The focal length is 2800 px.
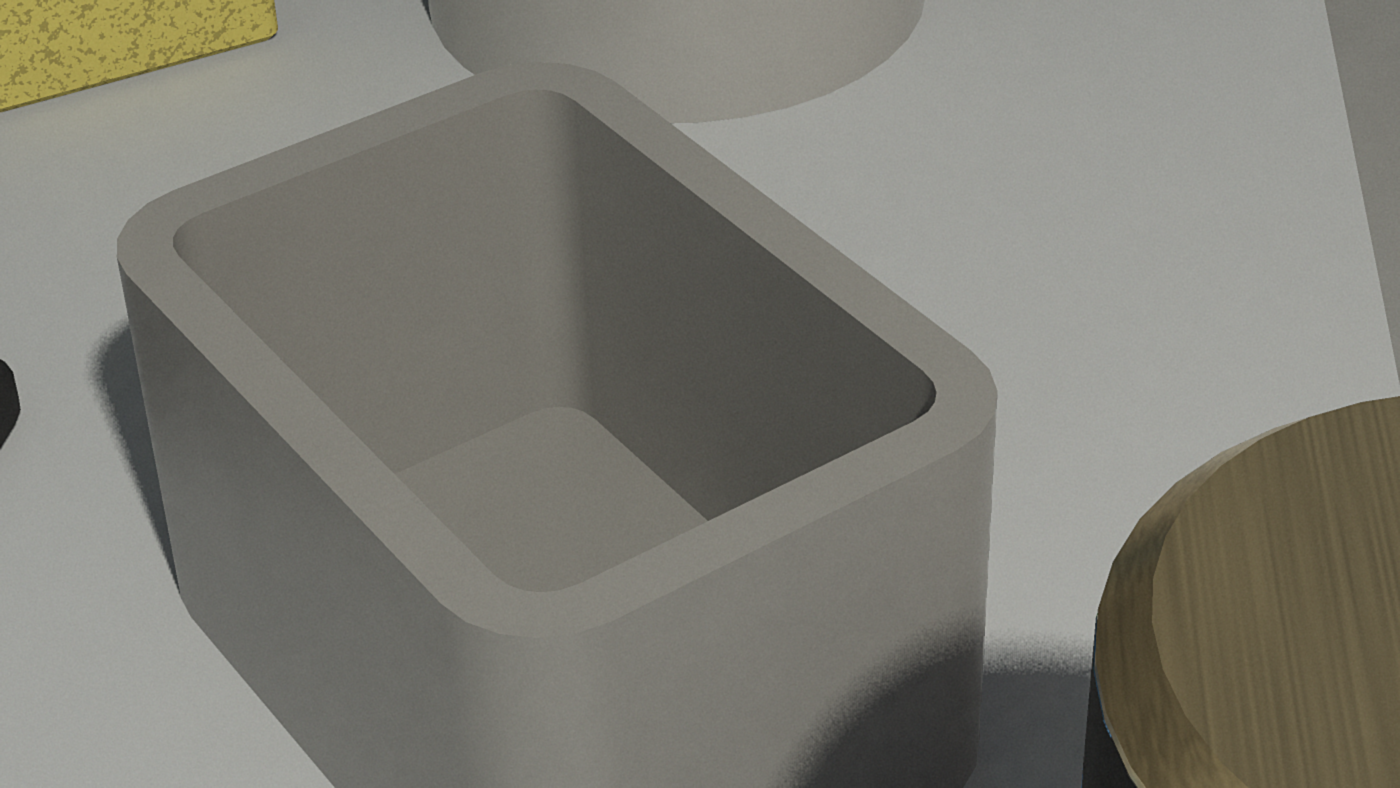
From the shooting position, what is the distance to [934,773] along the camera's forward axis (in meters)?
0.36

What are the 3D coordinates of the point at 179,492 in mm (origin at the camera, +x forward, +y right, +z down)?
(375, -70, 13)

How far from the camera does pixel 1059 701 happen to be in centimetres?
37.7

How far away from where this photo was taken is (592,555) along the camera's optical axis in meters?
0.40

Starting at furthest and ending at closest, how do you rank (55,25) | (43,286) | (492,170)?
(55,25) > (43,286) > (492,170)

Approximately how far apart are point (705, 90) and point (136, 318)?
153 millimetres

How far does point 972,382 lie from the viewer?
336mm

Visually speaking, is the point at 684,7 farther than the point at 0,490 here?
Yes

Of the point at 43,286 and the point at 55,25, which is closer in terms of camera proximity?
the point at 43,286

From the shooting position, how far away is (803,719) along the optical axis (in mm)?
335

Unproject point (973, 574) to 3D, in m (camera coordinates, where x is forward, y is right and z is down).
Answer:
(0.342, 0.033, 0.022)

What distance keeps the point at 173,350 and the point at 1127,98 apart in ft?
0.67

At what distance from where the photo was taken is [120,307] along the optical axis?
45.3 cm

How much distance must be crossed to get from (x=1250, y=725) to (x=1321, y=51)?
0.32 metres

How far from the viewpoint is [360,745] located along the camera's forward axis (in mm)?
352

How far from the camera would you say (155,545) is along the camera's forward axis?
40.7 centimetres

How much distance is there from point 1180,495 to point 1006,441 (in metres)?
0.20

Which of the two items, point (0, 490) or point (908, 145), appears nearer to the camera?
point (0, 490)

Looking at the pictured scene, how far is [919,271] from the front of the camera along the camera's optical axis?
45.5 cm

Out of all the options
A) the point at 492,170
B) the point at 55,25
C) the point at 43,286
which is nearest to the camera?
the point at 492,170

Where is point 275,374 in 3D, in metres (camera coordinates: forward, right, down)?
(0.340, -0.052, -0.002)

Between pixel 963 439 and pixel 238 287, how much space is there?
108 millimetres

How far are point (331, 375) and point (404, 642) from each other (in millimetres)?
82
